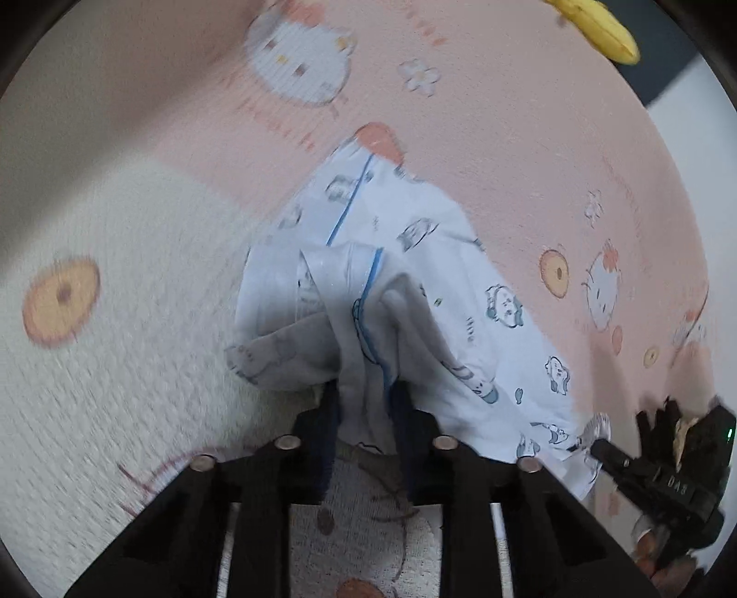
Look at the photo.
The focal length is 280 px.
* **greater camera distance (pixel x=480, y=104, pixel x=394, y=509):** Pixel x=480, y=104.
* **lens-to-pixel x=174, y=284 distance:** 132mm.
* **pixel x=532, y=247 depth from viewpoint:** 305mm.
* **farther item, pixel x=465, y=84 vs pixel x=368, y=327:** Pixel x=465, y=84.
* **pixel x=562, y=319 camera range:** 313mm.
